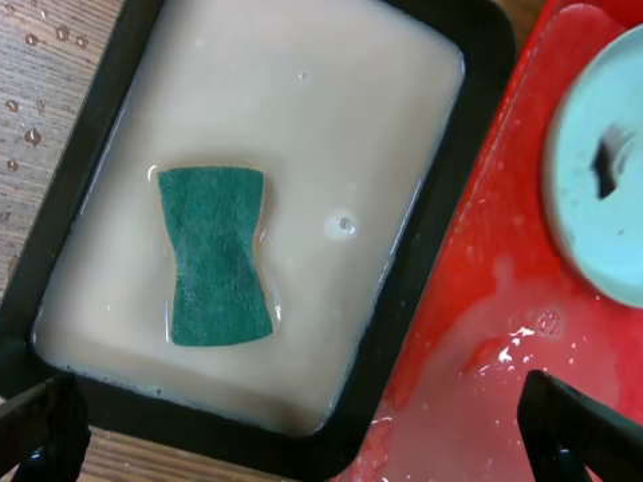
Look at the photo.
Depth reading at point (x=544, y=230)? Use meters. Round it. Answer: 0.29 metres.
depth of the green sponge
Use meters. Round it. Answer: 0.23 metres.
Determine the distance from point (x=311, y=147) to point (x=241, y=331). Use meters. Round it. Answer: 0.11 metres.
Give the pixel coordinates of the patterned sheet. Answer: No patterned sheet in this image.
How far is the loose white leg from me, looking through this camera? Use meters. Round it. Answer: No loose white leg visible.
